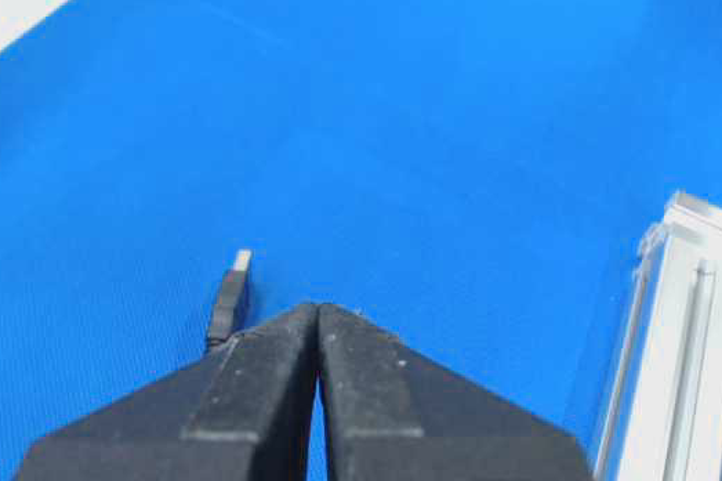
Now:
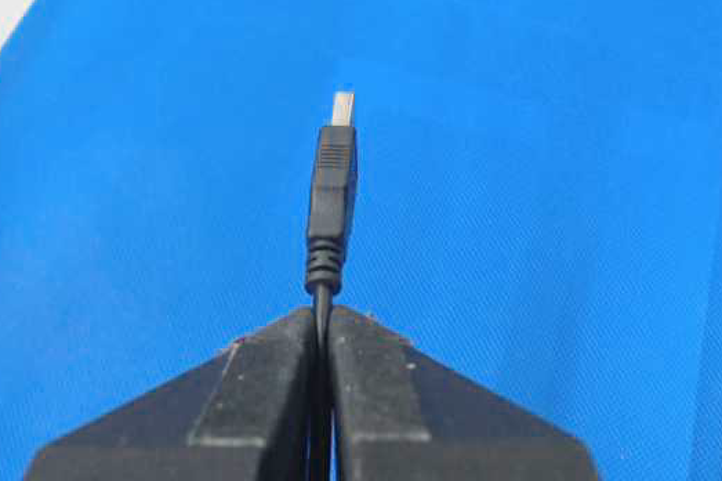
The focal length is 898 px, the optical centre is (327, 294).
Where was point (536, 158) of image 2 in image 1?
[449, 236]
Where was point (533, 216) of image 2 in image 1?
[439, 279]
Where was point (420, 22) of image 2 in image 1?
[371, 115]
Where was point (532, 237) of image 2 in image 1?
[435, 295]
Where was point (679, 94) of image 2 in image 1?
[574, 216]
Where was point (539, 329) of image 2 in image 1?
hidden
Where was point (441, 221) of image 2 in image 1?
[360, 266]
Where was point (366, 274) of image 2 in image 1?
[287, 293]
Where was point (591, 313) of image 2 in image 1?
[474, 363]
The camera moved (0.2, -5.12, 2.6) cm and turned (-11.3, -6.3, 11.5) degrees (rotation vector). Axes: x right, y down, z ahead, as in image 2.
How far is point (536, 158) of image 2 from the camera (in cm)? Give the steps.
Match in image 1: (449, 236)
Lens distortion: small
Corrected for the turn = (449, 236) rotated by (11.3, 6.3, -11.5) degrees = (524, 16)
Parallax in y = 16 - 158 = -142 px
Pixels from centre = 16 - 294 = -278 px
Depth = (focal length × move down - pixels from centre × move ahead) / parallax = (898 × (-5.12) - (-278) × 2.6) / (-142) = (-4597.76 - (-722.8)) / (-142) = -3874.96 / (-142) = 27.3 cm
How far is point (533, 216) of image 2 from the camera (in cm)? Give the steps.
Match in image 1: (439, 279)
Lens distortion: small
Corrected for the turn = (439, 279) rotated by (11.3, 6.3, -11.5) degrees = (521, 64)
Parallax in y = 64 - 216 = -152 px
Pixels from centre = 64 - 294 = -230 px
Depth = (focal length × move down - pixels from centre × move ahead) / parallax = (898 × (-5.12) - (-230) × 2.6) / (-152) = (-4597.76 - (-598)) / (-152) = -3999.76 / (-152) = 26.3 cm
